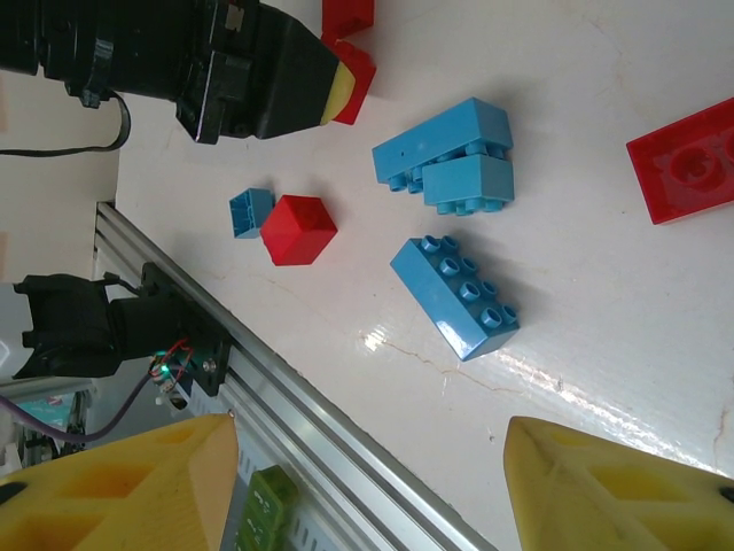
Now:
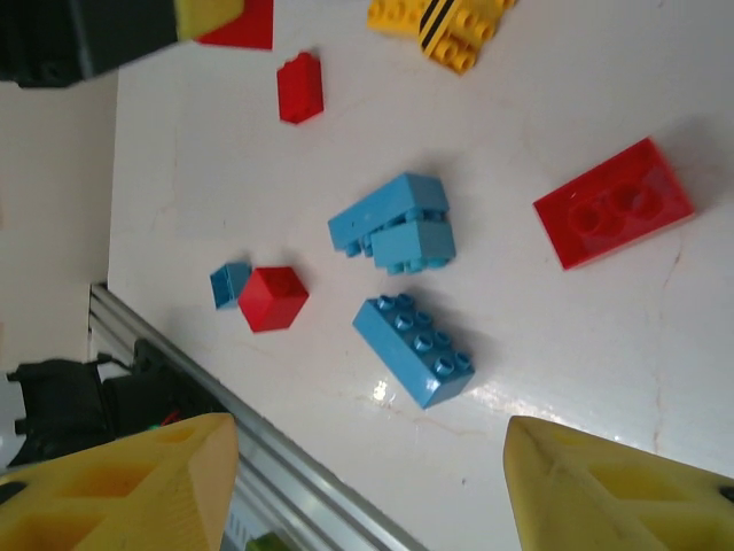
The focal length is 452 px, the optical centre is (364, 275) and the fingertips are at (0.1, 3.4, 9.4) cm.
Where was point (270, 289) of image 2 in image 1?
[297, 221]
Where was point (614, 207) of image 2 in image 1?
[727, 155]
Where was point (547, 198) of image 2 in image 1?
[644, 138]
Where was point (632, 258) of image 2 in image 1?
[729, 219]
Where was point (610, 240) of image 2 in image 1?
[714, 195]
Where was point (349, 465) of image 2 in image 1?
[366, 410]
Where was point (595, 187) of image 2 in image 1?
[707, 130]
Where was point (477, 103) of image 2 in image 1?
[566, 23]
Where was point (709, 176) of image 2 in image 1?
out of view
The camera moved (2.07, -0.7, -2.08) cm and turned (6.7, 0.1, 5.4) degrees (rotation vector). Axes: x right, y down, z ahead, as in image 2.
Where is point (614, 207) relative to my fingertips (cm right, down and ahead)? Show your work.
Same point in image 1: (727, 155)
Lens distortion: small
Corrected for the turn = (727, 155) rotated by (-6.7, -0.1, -5.4) degrees = (706, 178)
Parallax in x = 706 - 614 = 92 px
Pixels from centre = 706 - 364 = 342 px
Depth = (focal length * move right - pixels from centre * move ahead) / parallax = (452 * 2.07 - 342 * (-2.08)) / 92 = (935.64 - (-711.36)) / 92 = 1647 / 92 = 17.9 cm
Right of the camera = (x - centre x) * depth / focal length = (614 - 364) * 17.9 / 452 = 9.9 cm
Down from the camera = (y - centre y) * depth / focal length = (207 - 275) * 17.9 / 452 = -2.7 cm
From the fingertips = (right, down, depth) - fingertips = (9.9, -2.7, 17.9) - (0.1, 3.4, 9.4) = (9.8, -6.1, 8.5) cm
Would the fingertips close on that exact spot? no
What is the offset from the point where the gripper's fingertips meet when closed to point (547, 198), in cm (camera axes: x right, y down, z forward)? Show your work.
Same point in image 1: (644, 138)
Lens distortion: small
Corrected for the turn = (644, 138) rotated by (-6.7, -0.1, -5.4) degrees = (623, 169)
Parallax in x = 623 - 547 = 76 px
Pixels from centre = 623 - 364 = 259 px
Depth = (focal length * move right - pixels from centre * move ahead) / parallax = (452 * 2.07 - 259 * (-2.08)) / 76 = (935.64 - (-538.72)) / 76 = 1474.36 / 76 = 19.4 cm
Right of the camera = (x - centre x) * depth / focal length = (547 - 364) * 19.4 / 452 = 7.9 cm
Down from the camera = (y - centre y) * depth / focal length = (198 - 275) * 19.4 / 452 = -3.3 cm
From the fingertips = (right, down, depth) - fingertips = (7.9, -3.3, 19.4) - (0.1, 3.4, 9.4) = (7.8, -6.7, 10.0) cm
Would the fingertips close on that exact spot? no
